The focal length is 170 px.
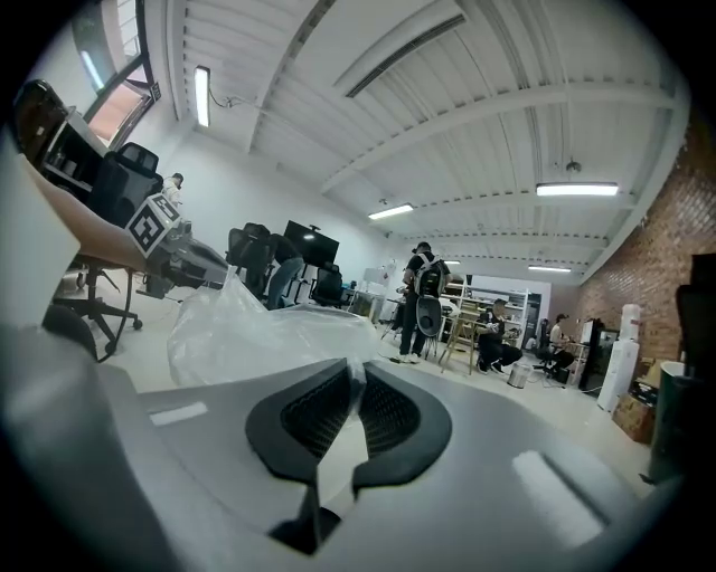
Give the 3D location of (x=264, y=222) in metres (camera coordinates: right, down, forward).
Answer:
(-1.890, -1.190, 3.099)

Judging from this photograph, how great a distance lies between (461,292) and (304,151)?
5825 millimetres

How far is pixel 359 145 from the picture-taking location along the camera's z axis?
229.5 cm

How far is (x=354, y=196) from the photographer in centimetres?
379.8

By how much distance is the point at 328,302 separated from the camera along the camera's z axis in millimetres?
3009

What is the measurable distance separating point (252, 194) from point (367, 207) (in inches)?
106.50

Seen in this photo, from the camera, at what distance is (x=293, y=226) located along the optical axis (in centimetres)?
310.5

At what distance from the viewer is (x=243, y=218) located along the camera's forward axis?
2.829 metres

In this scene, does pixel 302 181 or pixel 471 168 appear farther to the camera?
pixel 302 181

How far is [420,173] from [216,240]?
152.82 inches

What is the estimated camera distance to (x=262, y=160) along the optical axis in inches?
112.03

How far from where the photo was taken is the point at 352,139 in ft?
7.153

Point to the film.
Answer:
[242,334]

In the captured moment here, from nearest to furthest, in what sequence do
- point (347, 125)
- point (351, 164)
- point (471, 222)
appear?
point (347, 125) → point (351, 164) → point (471, 222)

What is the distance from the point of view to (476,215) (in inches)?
120.00

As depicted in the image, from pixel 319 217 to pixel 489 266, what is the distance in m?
5.350

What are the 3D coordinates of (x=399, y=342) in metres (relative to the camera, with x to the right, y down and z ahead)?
(0.796, 1.148, 2.998)

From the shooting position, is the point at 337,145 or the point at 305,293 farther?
the point at 305,293
